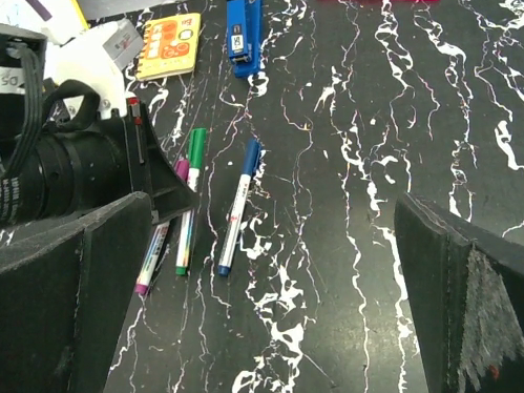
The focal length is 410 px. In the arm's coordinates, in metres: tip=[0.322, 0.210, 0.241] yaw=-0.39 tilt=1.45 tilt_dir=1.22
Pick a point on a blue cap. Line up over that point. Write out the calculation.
Blue cap: pixel (250, 165)
Spot straight below the gripper: (355, 318)
Error right in the image ≈ -0.092 m
Error up in the image ≈ 0.151 m
Image right, in the arm's axes = (cos(yaw), sin(yaw)) = (cos(-0.39), sin(-0.39)) = (0.925, -0.380)
Image up, in the arm's axes = (-sin(yaw), cos(yaw)) = (0.380, 0.925)
Move = error right × image right + error up × image up = -0.092 × (0.925, -0.380) + 0.151 × (0.380, 0.925) = (-0.028, 0.175) m
Goal = tip + move = (0.322, 0.210) + (-0.028, 0.175) = (0.294, 0.385) m
Distance to move = √((-0.028)² + 0.175²) = 0.177 m
Lined up before the move (within 0.02 m)? 0.177 ≥ 0.02, so no
